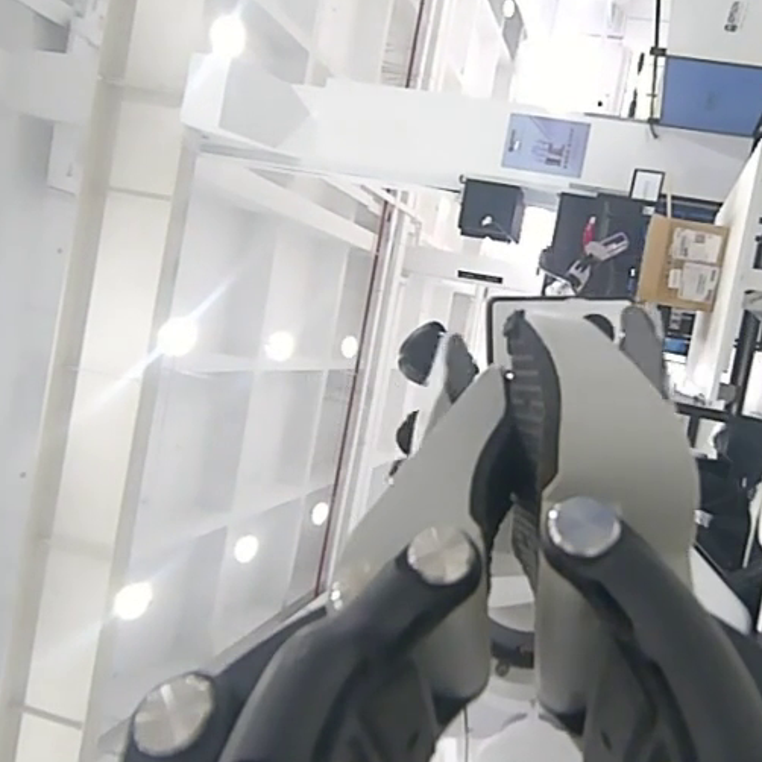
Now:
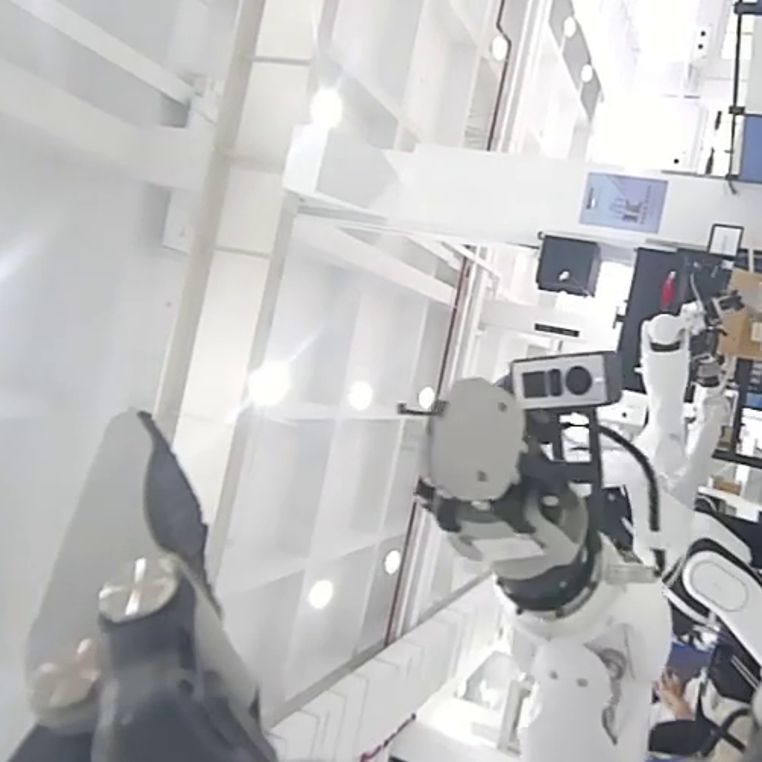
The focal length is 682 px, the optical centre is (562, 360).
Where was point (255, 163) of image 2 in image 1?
[149, 95]
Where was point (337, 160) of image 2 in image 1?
[242, 93]
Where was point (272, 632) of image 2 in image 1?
[195, 589]
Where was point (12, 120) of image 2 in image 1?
out of view
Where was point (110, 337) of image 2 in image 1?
out of view
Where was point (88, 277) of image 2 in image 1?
out of view
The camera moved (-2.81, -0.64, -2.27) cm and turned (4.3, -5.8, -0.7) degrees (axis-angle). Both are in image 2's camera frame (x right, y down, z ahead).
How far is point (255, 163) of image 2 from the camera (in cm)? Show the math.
Same point in image 1: (149, 95)
Lens distortion: small
Without the rotation = (149, 95) rotated by (-4.3, 5.8, 0.7) degrees = (250, 160)
Shift in x = 250 - 255 = -5 px, too small to triangulate
Estimated depth ~ 346.0 cm
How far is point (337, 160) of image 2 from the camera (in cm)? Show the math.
Same point in image 1: (242, 93)
Lens distortion: small
Without the rotation = (242, 93) rotated by (-4.3, 5.8, 0.7) degrees = (332, 157)
Shift in x = 332 - 337 = -5 px, too small to triangulate
Estimated depth ~ 351.7 cm
